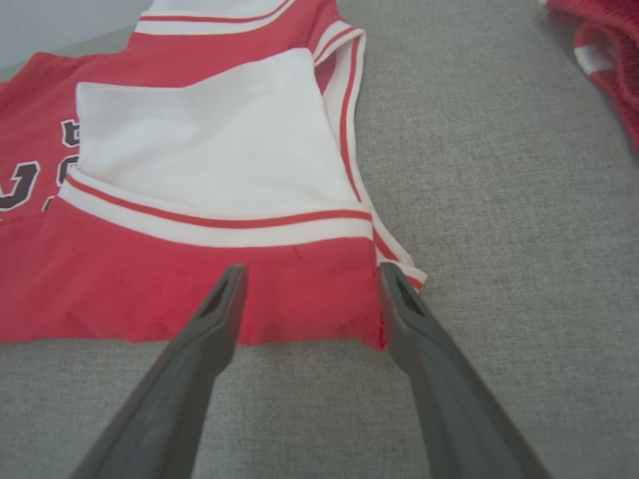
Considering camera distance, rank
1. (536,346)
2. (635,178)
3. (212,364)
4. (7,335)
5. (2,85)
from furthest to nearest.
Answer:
(2,85) → (7,335) → (635,178) → (536,346) → (212,364)

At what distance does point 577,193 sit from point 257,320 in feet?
0.477

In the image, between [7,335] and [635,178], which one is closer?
[635,178]

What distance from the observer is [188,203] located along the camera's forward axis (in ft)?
0.529

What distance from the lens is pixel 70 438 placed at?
0.135 metres

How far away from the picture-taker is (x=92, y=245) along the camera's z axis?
162 millimetres

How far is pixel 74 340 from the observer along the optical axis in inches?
6.01

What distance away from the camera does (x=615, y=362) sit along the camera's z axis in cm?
10.9

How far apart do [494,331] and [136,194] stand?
6.80 inches

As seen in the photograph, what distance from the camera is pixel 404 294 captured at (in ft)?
0.311

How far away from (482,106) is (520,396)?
0.135 metres

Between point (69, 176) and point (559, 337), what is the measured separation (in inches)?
9.36

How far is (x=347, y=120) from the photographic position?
0.566 feet

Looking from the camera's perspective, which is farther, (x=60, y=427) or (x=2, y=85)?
(x=2, y=85)

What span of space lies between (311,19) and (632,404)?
0.243 metres

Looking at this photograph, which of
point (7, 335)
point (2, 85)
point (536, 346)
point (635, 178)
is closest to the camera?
point (536, 346)

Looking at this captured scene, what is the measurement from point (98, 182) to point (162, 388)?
0.145 meters

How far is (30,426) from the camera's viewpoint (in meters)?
0.141

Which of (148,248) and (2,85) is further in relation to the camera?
(2,85)

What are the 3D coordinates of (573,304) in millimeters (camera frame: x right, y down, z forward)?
(96, 24, 120)

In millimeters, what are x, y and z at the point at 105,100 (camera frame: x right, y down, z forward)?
(-116, -76, 182)

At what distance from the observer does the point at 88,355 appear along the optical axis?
148mm

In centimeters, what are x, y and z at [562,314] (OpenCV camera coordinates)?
(9.2, 2.8, 11.9)
